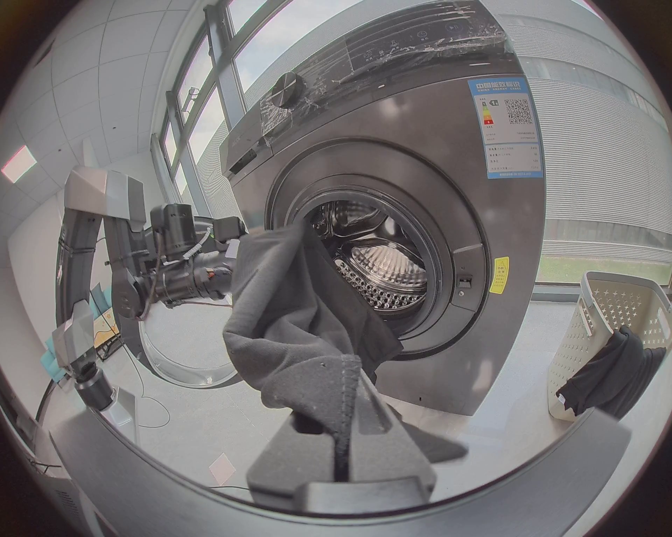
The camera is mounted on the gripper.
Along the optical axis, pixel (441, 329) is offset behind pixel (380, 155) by 0.076m.
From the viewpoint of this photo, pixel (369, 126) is 0.187m away.
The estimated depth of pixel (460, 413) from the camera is 0.356m.
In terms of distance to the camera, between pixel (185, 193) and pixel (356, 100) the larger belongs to pixel (185, 193).
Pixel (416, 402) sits 0.434m from the camera.
